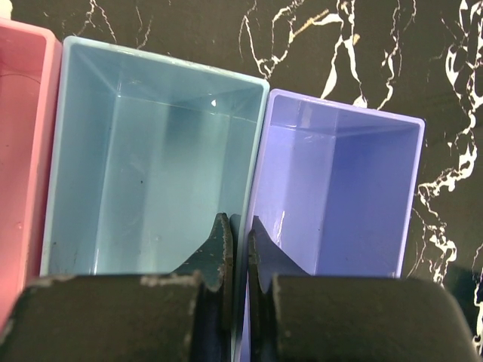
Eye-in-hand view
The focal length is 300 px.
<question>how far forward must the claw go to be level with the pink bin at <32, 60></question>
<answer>about 0.055 m</answer>
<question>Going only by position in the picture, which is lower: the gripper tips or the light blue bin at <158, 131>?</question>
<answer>the gripper tips</answer>
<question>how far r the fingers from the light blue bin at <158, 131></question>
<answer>about 0.075 m</answer>
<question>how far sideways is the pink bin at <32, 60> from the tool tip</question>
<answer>left by 0.100 m</answer>
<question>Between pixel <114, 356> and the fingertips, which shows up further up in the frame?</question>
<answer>the fingertips</answer>
